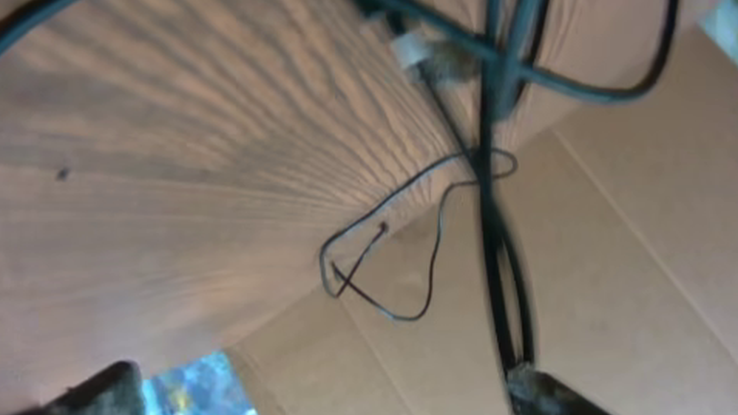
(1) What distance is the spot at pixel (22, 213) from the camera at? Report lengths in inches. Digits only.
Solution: 6.0
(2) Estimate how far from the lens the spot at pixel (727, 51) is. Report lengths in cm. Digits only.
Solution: 65.9
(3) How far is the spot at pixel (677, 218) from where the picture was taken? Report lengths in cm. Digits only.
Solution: 66.1
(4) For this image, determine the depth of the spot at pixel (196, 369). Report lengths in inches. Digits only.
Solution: 31.1
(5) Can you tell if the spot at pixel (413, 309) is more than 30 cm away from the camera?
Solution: yep
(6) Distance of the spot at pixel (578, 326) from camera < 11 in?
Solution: nope
